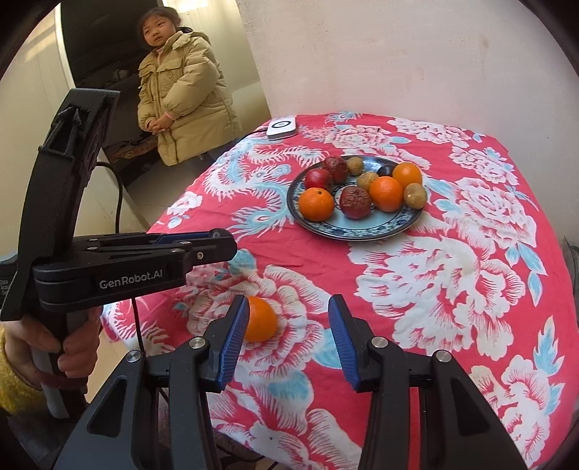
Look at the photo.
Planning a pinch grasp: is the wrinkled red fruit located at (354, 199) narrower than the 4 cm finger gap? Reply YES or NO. YES
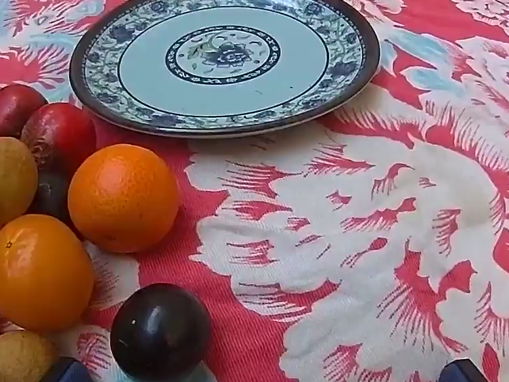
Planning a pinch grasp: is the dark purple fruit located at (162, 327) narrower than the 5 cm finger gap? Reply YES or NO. YES
